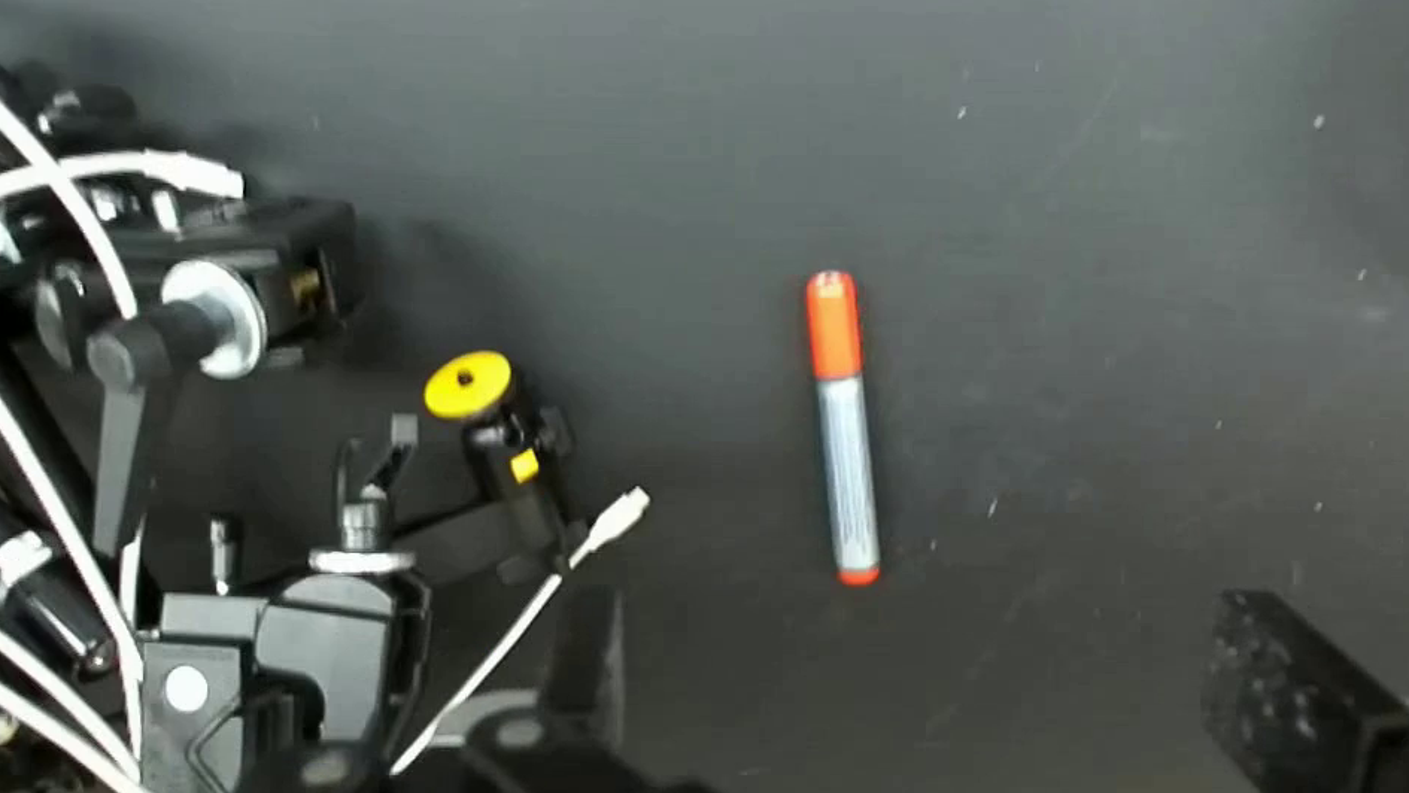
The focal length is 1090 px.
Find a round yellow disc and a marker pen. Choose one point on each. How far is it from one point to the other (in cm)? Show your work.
Round yellow disc: at (479, 392), depth ≈ 40.3 cm
Marker pen: at (846, 428), depth ≈ 42.3 cm
Difference across the image ≈ 13.8 cm
Depth difference = 42.3 - 40.3 = 2.0 cm
Straight-line distance = √(difference across the image² + depth difference²) = √(13.8² + 2.0²) = 13.9 cm
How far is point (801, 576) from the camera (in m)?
0.476
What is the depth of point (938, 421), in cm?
43.8
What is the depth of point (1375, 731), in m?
0.125
